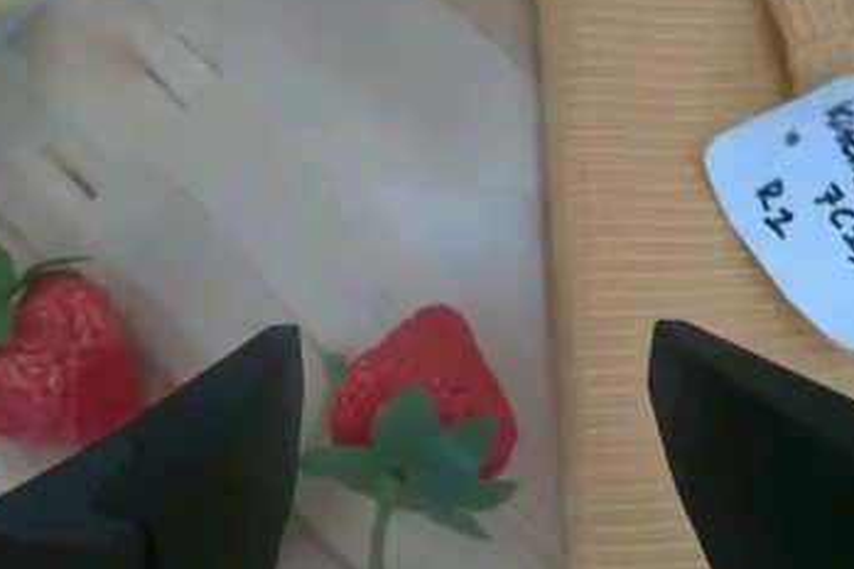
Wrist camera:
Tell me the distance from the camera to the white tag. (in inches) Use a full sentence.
From where the picture was taken, the white tag is about 6.1 in away.
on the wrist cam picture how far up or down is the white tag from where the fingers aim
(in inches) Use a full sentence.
Looking through the wrist camera, the vertical separation between the gripper's forward line and the white tag is 0.4 in up.
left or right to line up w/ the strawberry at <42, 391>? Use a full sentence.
Horizontally, the strawberry at <42, 391> is offset from the gripper to the left.
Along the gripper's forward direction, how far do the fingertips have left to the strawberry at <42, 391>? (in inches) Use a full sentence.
The fingertips would draw level with the strawberry at <42, 391> after a forward move of 0.8 in.
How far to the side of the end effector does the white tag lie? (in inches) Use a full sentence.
Taken left-right from the claw, the white tag is located 2.7 in right.
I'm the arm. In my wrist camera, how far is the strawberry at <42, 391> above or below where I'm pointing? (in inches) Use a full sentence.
In the gripper frame, the vertical correction needed to align with the strawberry at <42, 391> is 0.8 in down.
